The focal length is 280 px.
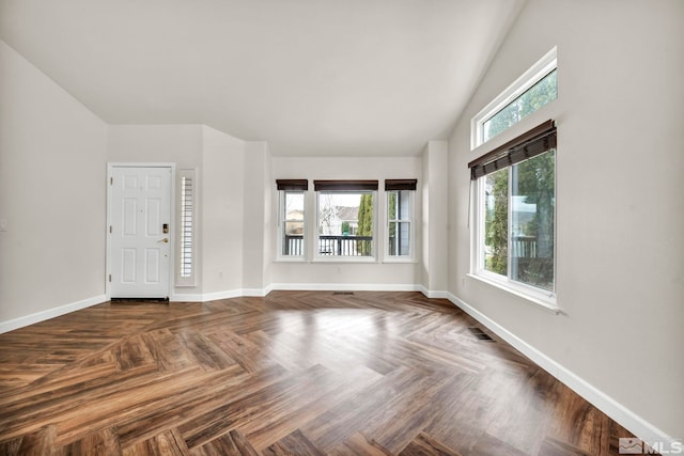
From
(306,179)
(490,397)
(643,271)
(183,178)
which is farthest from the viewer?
(306,179)

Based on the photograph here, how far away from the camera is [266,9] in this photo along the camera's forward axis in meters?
2.58

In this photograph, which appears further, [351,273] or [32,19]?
[351,273]

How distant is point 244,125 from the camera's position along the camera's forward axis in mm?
4180

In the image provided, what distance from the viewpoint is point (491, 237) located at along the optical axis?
340 centimetres

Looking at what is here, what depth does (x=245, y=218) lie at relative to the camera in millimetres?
4559

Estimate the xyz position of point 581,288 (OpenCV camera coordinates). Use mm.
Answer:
(1658, 421, 1919)

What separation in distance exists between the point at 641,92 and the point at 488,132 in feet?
6.46

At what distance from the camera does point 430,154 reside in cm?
449

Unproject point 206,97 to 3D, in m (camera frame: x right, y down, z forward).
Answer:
(-1.78, -1.72, 3.66)

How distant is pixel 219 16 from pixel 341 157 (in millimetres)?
2743

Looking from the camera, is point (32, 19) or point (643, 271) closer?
point (643, 271)

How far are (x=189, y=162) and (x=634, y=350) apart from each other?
5.03m

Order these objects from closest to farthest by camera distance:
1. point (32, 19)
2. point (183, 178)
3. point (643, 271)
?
point (643, 271)
point (32, 19)
point (183, 178)

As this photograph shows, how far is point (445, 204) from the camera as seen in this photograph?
4.46 meters

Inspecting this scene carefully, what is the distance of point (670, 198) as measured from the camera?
1.40m

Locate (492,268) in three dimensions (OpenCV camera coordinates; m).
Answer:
(1.83, 0.49, 3.38)

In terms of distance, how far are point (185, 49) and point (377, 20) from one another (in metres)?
2.05

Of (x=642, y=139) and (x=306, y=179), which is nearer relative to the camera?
(x=642, y=139)

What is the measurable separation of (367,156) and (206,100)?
263cm

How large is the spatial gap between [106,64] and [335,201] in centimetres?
353

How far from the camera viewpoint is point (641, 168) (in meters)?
1.54

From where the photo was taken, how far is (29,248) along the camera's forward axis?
124 inches
